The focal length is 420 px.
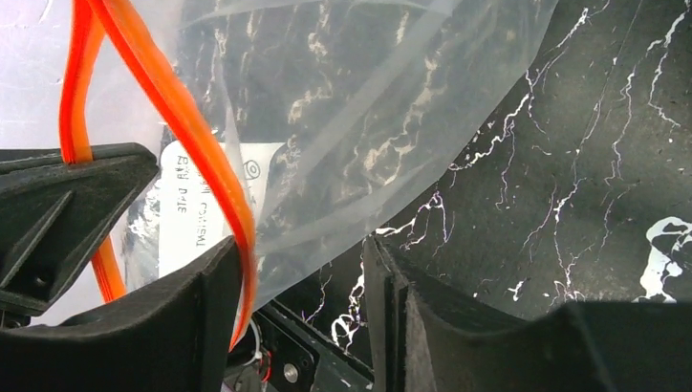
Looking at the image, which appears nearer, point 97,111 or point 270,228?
point 270,228

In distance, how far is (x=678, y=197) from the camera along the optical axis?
0.830 ft

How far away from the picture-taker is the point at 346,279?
0.400 m

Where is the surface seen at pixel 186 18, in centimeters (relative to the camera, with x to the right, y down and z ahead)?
(-19.0, -21.2, 48.4)

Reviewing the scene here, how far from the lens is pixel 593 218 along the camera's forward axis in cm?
27.9

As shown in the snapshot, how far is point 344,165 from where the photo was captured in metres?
0.391

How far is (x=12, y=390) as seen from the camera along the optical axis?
39 mm

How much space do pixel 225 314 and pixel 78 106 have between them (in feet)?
0.341

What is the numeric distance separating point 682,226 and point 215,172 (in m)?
0.272

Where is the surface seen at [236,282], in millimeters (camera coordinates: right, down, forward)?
(-35, 28, 132)

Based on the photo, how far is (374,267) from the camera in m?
0.119

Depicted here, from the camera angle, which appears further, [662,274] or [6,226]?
[662,274]

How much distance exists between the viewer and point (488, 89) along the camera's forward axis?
1.031 feet

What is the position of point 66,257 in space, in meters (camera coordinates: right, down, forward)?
(-0.129, 0.029, 0.184)

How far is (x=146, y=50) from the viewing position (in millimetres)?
105

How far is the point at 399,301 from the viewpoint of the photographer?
8.7 centimetres

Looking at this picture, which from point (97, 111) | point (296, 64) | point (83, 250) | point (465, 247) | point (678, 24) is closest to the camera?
point (83, 250)

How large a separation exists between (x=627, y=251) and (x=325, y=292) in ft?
0.839

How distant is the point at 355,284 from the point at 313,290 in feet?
0.175

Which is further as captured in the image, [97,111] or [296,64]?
[97,111]

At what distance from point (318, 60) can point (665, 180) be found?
0.292 meters

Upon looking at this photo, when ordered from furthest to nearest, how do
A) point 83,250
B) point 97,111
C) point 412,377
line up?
point 97,111, point 83,250, point 412,377

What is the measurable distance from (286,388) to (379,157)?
277 millimetres
